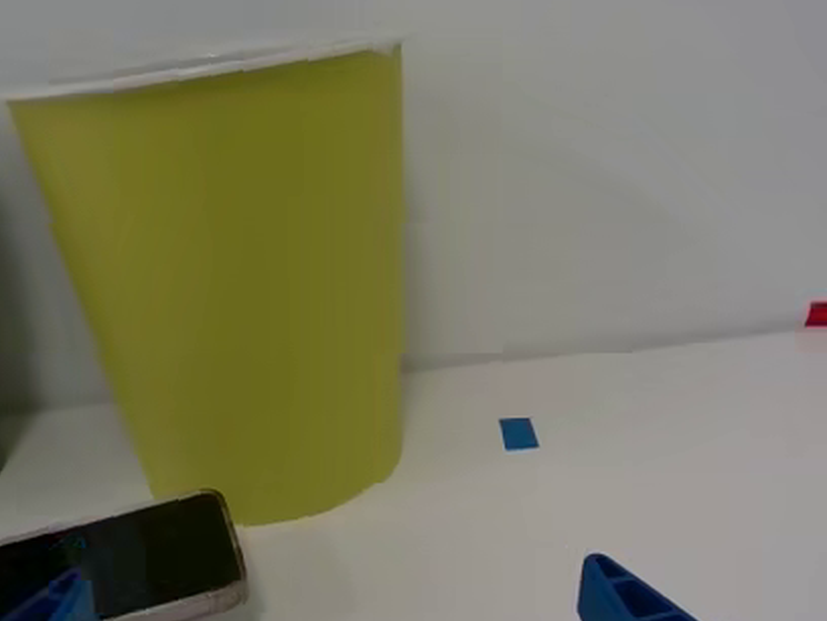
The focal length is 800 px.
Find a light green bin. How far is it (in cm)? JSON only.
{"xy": [232, 283], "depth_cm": 36.2}
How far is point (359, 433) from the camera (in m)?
0.423
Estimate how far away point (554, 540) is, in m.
0.378
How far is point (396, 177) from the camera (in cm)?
39.9
